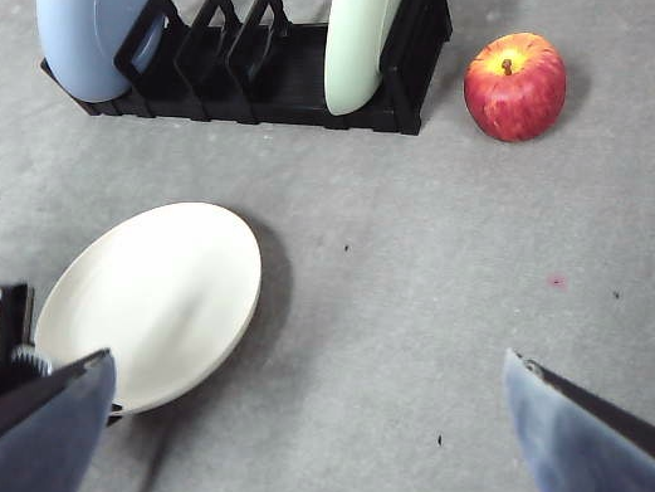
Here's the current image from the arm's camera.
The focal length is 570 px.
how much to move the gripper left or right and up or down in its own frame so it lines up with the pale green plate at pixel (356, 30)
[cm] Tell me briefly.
Go 2.3 centimetres to the right and 7.5 centimetres up.

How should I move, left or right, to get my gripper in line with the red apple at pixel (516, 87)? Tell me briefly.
Going by the photo, right.

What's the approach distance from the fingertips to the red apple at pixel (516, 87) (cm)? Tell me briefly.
29.9 centimetres.

